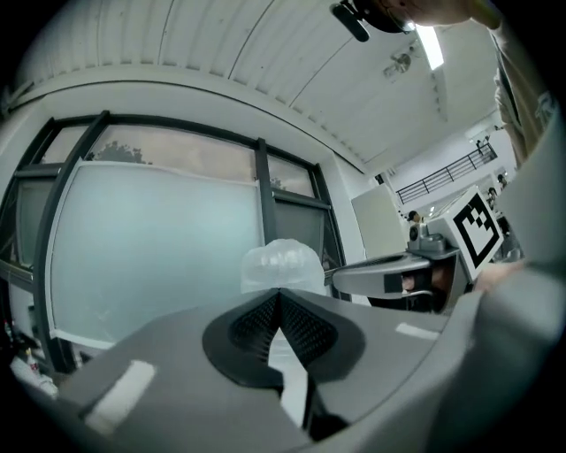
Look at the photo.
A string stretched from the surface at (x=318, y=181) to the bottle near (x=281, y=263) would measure 1.75 meters.
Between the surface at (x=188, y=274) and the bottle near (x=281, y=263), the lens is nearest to the bottle near (x=281, y=263).
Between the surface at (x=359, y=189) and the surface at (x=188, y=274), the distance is 2.26 meters.
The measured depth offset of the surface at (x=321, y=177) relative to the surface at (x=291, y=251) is 1.44 meters.
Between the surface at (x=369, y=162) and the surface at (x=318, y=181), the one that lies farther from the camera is the surface at (x=369, y=162).
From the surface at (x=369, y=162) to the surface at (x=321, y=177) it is 1.50 meters.
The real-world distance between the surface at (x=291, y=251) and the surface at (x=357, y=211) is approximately 1.33 meters.
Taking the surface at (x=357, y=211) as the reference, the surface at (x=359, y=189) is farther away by 0.46 meters.
